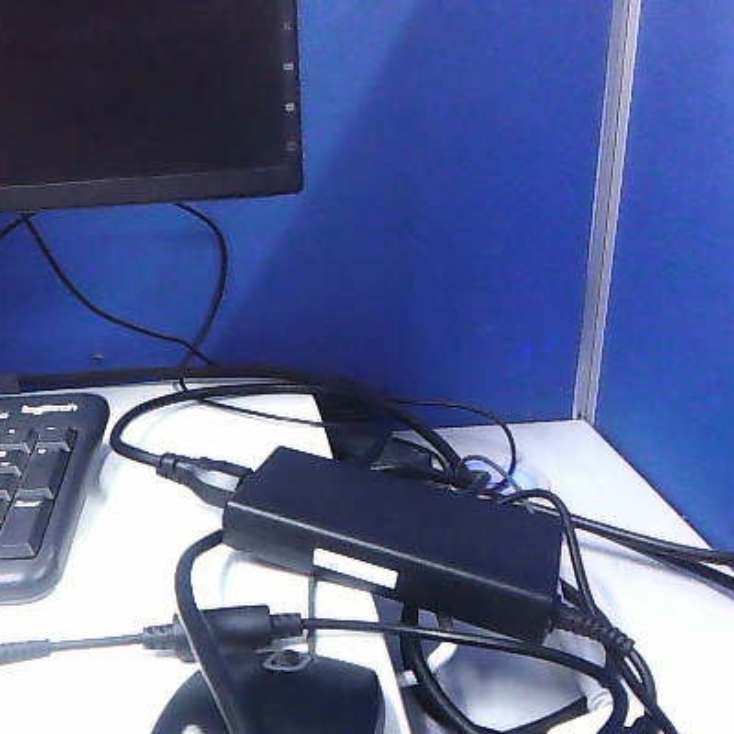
Which of these is closer to the viewer: the black power brick near <439, 549> or the mouse near <316, 707>?
Answer:
the mouse
